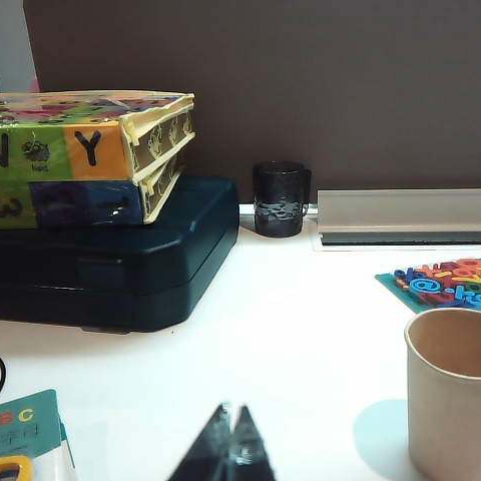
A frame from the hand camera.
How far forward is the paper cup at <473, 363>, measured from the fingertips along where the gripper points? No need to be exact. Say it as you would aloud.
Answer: One hundred sixty-six millimetres
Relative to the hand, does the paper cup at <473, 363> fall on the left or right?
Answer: Right
